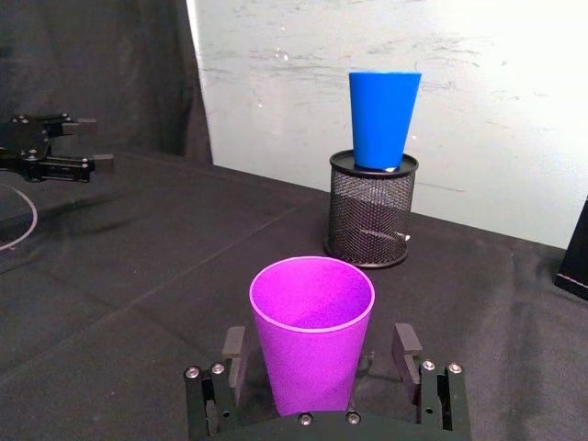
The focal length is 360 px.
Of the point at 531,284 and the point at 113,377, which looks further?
the point at 531,284

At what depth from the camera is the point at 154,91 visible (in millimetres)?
919

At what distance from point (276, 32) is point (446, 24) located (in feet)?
1.25

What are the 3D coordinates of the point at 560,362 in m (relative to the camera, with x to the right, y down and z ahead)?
(0.185, 0.098, 0.248)

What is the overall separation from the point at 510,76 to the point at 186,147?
80.8 cm

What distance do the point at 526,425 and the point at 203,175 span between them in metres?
0.55

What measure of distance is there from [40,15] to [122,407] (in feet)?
2.67

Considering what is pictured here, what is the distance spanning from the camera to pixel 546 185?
604 mm

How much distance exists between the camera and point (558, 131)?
1.866 ft

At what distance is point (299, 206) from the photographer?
501 millimetres

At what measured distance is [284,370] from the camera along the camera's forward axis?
0.580ft

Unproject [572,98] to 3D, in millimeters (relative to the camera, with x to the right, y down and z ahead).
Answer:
(423, -186, 543)

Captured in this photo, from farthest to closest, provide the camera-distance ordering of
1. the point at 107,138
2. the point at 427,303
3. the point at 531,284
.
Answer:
the point at 107,138 > the point at 531,284 > the point at 427,303

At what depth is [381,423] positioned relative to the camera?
0.346ft

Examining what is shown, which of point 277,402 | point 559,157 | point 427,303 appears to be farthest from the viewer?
point 559,157

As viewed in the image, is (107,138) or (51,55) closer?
(51,55)

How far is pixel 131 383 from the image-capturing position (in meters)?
0.23

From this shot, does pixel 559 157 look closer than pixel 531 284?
No

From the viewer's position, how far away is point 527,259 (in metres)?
0.37

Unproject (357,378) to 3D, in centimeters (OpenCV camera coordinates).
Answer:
(4.2, 10.2, 23.5)

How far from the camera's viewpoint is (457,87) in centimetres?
63.4

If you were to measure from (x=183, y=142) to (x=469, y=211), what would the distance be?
0.77 meters

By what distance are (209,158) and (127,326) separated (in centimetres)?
88.0
